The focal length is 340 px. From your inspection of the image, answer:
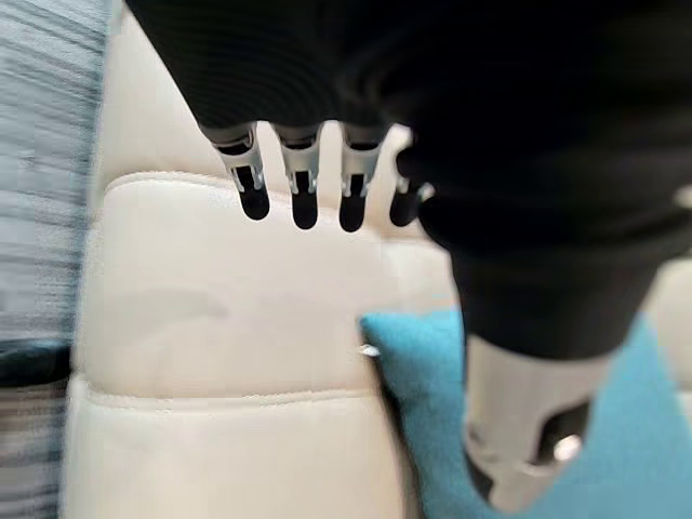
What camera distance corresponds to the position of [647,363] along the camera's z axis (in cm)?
41.0

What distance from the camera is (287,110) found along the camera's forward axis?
0.275 ft

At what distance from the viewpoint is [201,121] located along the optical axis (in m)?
0.10

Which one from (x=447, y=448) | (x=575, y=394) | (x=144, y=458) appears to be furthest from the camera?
(x=447, y=448)

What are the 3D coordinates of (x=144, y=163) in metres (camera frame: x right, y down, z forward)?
(-0.165, -0.091, 0.270)

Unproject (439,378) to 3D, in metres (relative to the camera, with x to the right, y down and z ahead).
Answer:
(0.081, 0.094, 0.320)

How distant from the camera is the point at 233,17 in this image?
6.0 cm

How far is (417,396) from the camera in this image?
330 mm

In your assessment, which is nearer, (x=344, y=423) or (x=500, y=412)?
(x=500, y=412)

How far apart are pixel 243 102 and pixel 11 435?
62.2cm

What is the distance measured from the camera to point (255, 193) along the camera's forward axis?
0.563 feet

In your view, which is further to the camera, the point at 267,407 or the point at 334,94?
the point at 267,407

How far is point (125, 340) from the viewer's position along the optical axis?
25.0 centimetres

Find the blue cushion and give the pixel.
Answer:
[636,443]

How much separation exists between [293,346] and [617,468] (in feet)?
1.21

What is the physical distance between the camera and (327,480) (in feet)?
0.99

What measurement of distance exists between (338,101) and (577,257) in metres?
0.06

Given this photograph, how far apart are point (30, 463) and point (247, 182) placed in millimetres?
576
